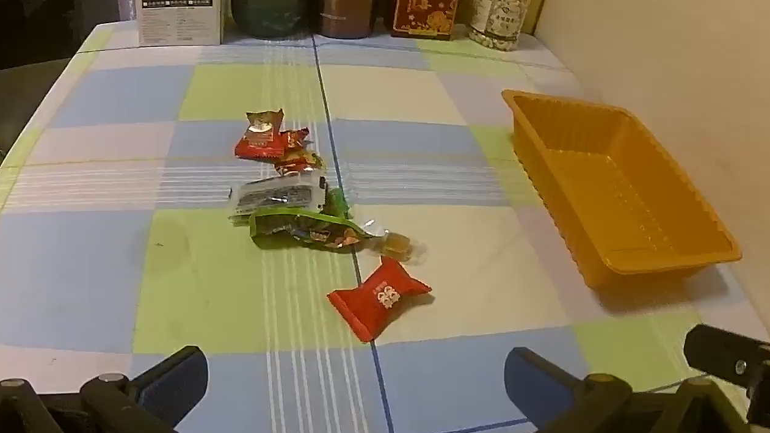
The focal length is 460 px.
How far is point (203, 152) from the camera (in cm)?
45.2
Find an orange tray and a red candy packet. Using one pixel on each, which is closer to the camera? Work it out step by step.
Orange tray: at (628, 213), depth: about 46.9 cm
Red candy packet: at (367, 306), depth: about 33.1 cm
Comparison: 33.1 < 46.9
Closer to the camera: red candy packet
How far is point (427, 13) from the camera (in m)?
0.680
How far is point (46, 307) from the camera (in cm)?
30.2
